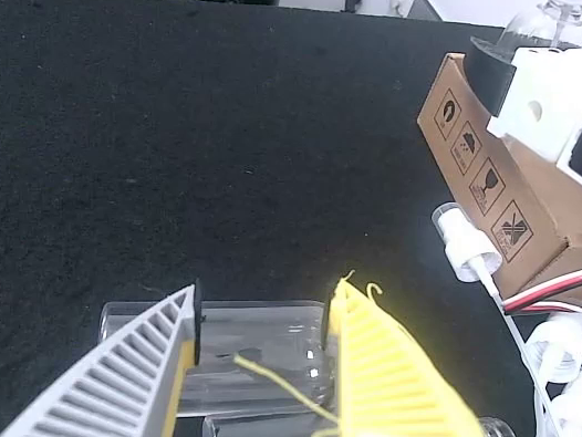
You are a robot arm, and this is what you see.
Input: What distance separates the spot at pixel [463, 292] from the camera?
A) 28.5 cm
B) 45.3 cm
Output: A)
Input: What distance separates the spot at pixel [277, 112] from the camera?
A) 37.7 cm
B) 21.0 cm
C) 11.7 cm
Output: A)
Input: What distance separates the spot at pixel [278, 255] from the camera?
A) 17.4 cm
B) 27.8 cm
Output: B)
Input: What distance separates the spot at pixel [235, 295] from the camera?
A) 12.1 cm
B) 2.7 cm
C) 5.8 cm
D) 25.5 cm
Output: D)
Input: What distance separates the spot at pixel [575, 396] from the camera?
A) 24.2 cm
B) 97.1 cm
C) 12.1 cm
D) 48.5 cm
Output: A)
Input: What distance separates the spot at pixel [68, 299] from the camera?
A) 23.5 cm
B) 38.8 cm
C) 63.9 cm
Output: A)
